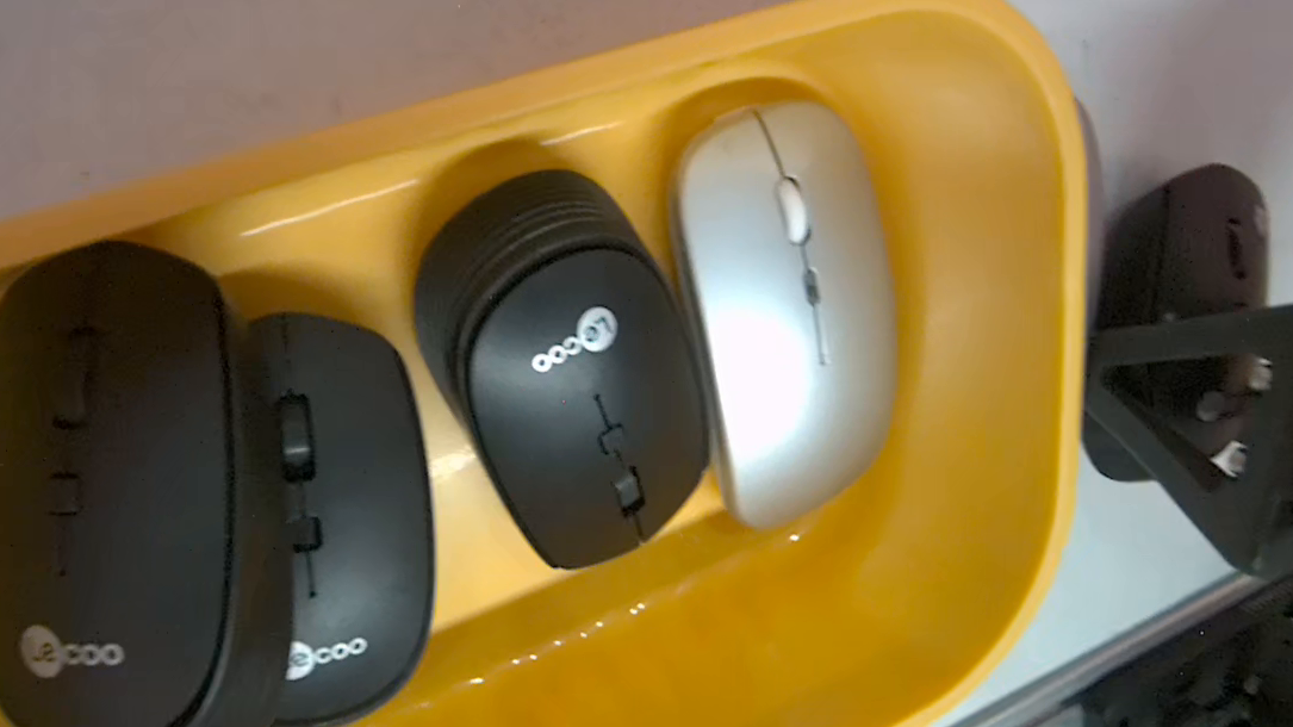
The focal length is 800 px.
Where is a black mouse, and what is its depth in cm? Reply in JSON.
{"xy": [555, 343], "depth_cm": 17.4}
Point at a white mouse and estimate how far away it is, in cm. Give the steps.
Pixel: (778, 229)
Endpoints: (754, 108), (828, 498)
Size in the image = √((828 − 754)² + (498 − 108)²) = 397 px
Physical size ≈ 10.4 cm
Distance = focal length × physical size / size in the image = 800 × 10.4 / 397 = 21.0 cm
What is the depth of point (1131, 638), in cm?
33.2
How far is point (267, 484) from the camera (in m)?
0.15
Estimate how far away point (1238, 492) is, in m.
0.21
